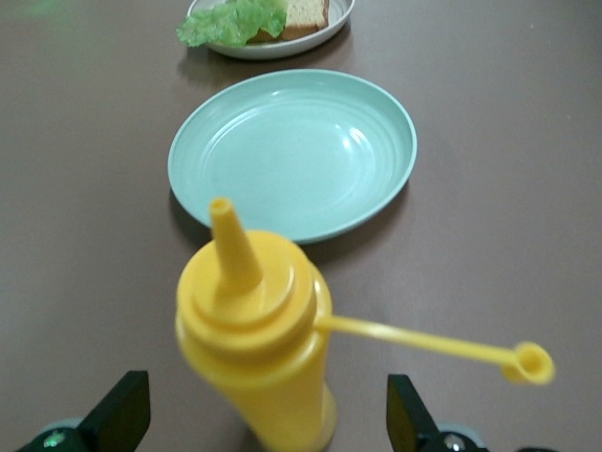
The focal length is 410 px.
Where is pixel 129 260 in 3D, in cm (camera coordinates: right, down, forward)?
(-12.9, 2.6, 30.3)

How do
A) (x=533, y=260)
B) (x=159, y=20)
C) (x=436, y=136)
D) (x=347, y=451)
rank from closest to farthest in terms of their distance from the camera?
(x=347, y=451) < (x=533, y=260) < (x=436, y=136) < (x=159, y=20)

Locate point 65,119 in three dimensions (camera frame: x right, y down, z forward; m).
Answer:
(-0.247, -0.112, 0.423)

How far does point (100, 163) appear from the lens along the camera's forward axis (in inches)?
14.78

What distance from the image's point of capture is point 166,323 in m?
0.268

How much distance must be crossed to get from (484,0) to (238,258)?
53.4 cm

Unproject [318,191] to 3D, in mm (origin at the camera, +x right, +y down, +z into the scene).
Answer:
(14, -27, 320)

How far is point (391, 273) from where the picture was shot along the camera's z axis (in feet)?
0.905

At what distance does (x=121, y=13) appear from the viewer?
561 millimetres

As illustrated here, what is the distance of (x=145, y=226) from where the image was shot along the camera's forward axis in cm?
32.3

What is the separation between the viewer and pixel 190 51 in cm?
48.1

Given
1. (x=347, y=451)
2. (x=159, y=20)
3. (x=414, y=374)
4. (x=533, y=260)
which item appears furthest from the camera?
(x=159, y=20)

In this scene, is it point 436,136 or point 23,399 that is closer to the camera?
point 23,399

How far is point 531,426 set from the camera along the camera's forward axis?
0.696ft

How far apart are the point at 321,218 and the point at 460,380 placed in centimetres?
14.0

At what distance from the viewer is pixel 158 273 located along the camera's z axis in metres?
0.294

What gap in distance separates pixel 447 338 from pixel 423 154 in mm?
161

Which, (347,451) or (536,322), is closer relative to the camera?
(347,451)

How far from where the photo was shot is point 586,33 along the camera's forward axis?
42.9 centimetres

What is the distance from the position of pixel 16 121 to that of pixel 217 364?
450 millimetres

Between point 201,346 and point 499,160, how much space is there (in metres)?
0.302

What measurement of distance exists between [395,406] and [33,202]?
35.4cm

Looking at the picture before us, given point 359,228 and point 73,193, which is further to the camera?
point 73,193
